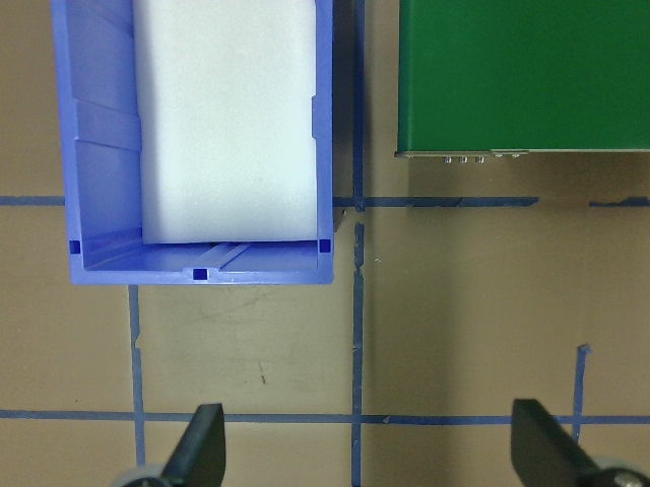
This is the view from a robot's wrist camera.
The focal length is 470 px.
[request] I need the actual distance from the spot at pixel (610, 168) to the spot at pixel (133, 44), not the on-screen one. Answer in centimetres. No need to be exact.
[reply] 48
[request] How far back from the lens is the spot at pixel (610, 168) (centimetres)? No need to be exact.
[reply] 47
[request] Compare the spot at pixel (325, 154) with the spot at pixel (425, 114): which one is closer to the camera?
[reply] spot at pixel (325, 154)
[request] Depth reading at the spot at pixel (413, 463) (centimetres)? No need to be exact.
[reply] 52
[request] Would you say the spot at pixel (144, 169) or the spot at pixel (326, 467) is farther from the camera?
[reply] spot at pixel (326, 467)
